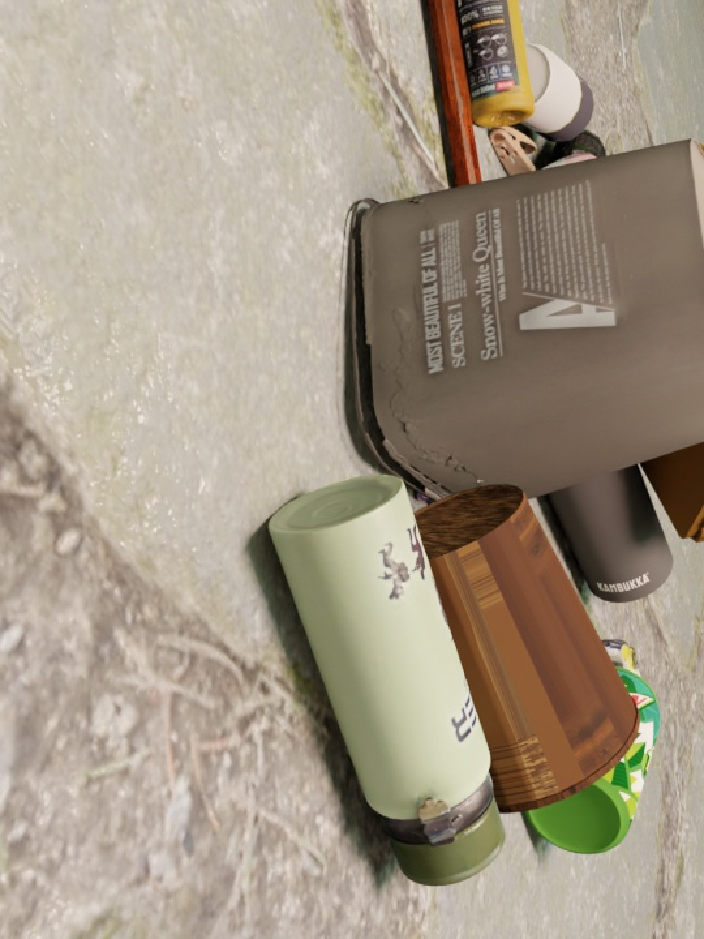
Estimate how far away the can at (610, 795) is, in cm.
94.1
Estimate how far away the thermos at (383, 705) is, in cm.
66.5
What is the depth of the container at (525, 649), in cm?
75.3
